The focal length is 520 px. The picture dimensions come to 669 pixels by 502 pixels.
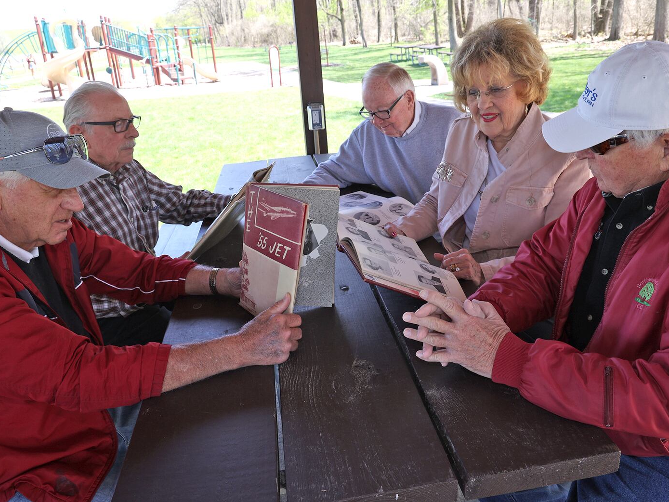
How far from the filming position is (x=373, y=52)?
6.84m

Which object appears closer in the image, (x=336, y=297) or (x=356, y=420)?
(x=356, y=420)

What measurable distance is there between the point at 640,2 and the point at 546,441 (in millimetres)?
7530

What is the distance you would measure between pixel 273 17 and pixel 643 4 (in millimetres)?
4856

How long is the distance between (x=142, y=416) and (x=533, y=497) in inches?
36.9

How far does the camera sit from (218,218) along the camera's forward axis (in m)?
1.78

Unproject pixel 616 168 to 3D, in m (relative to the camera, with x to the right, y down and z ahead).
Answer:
(0.62, -0.18, 1.15)

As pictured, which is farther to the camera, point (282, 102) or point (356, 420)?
point (282, 102)

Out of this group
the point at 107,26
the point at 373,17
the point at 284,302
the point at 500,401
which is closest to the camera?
the point at 500,401

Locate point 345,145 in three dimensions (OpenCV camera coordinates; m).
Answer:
(0.06, -0.56, 2.80)

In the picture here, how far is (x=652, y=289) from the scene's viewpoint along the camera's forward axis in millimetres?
1061

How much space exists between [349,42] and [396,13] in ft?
2.36

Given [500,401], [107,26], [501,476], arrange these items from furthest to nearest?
[107,26], [500,401], [501,476]

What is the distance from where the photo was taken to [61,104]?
8402 millimetres

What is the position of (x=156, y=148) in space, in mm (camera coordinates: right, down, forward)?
(-2907, -1677, 8506)

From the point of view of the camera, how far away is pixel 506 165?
1837 millimetres

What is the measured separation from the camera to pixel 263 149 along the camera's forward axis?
8.46 meters

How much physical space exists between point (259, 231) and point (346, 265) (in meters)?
0.57

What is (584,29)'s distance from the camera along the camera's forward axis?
6.80 meters

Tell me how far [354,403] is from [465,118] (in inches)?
53.7

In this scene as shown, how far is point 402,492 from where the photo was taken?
865 millimetres

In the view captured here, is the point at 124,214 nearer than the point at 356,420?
No

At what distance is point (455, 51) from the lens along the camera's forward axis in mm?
1912
